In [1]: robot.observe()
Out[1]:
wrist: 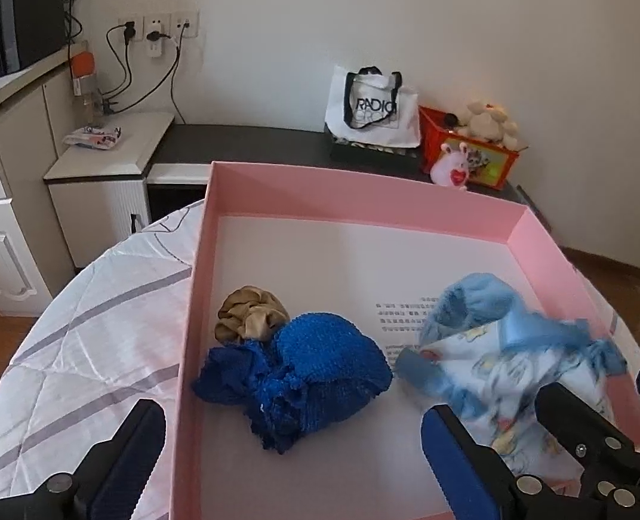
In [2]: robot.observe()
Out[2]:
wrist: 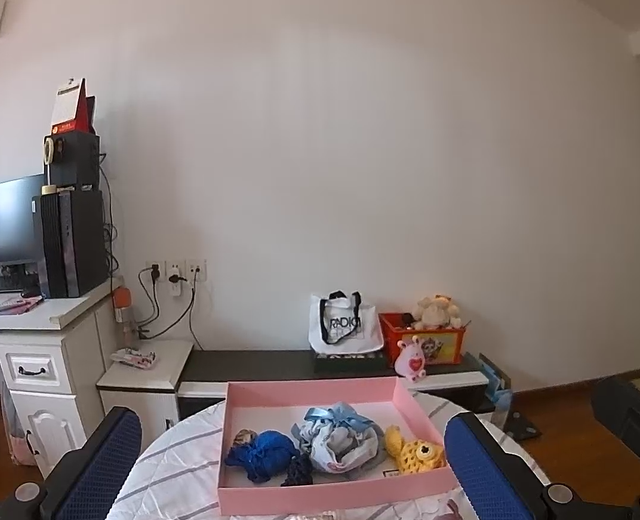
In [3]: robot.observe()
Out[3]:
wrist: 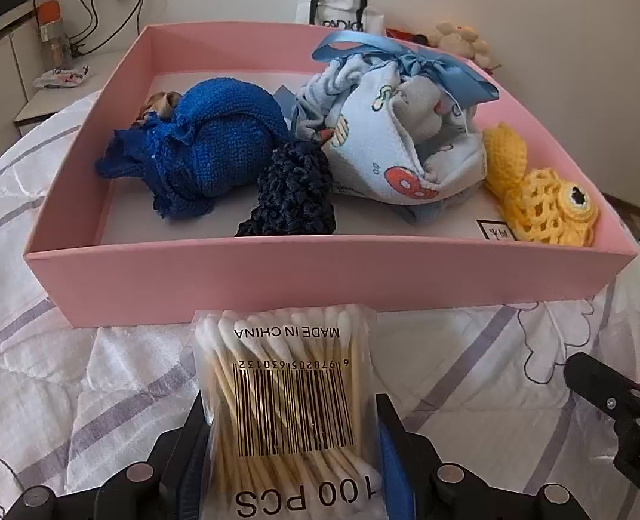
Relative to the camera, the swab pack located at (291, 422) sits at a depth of 97 millimetres.
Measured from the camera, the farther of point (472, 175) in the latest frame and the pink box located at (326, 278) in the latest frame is point (472, 175) in the latest frame.
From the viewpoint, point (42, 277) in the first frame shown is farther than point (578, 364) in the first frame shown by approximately 711 millimetres.
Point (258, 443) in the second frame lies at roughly 432 millimetres from the camera.
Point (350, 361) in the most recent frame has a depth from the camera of 109 millimetres.
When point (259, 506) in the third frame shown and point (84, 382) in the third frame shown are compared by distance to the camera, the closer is point (259, 506) in the third frame shown.
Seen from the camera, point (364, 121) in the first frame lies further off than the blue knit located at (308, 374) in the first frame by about 935 millimetres.
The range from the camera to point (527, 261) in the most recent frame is 149 millimetres.
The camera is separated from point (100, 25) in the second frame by 1252 millimetres.
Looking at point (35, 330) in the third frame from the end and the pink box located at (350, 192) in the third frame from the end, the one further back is the pink box located at (350, 192) in the third frame from the end.
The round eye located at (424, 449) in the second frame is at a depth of 430 millimetres.
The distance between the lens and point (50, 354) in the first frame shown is 183 millimetres.
